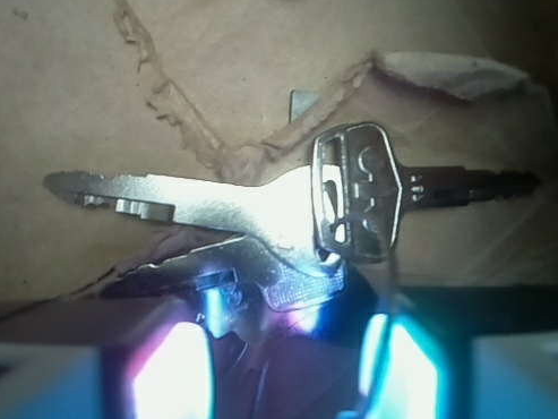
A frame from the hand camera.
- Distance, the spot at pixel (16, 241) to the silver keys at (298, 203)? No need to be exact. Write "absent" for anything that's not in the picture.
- Close to 6 centimeters.
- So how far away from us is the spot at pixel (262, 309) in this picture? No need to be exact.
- It's 8 centimeters away.
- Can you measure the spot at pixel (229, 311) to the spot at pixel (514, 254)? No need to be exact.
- That's roughly 7 centimeters.
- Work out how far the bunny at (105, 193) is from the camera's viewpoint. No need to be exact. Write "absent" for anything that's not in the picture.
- absent
